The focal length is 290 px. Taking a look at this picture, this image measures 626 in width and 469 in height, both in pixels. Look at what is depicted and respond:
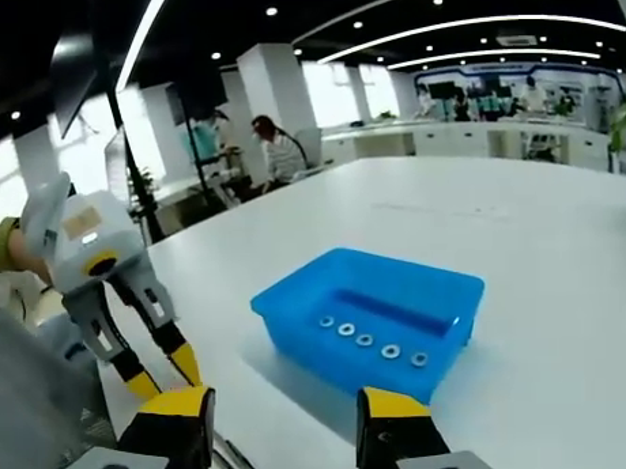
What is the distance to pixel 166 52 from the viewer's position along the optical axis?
3.091 m

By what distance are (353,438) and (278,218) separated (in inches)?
21.66

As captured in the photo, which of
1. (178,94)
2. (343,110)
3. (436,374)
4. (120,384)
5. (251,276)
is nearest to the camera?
(436,374)

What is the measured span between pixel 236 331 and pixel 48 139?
4632 millimetres

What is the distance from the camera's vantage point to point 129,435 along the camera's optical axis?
57 mm

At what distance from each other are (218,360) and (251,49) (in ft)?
15.164

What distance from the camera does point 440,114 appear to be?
5.037 metres

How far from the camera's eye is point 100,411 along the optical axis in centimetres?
19.7

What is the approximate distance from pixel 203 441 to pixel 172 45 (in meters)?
4.371

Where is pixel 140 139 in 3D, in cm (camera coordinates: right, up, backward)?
(-260.6, 153.0, -369.2)

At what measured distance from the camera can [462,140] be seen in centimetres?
230.9

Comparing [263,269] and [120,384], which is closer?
[120,384]

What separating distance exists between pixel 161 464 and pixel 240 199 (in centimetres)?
273.3

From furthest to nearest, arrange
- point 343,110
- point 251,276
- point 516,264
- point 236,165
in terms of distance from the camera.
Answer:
point 343,110 → point 236,165 → point 251,276 → point 516,264

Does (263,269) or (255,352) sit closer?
(255,352)

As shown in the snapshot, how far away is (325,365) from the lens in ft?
0.640

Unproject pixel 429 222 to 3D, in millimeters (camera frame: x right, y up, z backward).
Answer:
(199, 23, -463)

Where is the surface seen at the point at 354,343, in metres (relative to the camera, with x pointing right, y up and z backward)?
(0.038, -0.096, -0.242)

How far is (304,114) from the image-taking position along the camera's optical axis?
429.3 cm

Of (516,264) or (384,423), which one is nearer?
(384,423)

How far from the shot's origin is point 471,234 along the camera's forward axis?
1.277ft

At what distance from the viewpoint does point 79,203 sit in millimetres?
149

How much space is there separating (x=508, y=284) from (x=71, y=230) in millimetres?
398
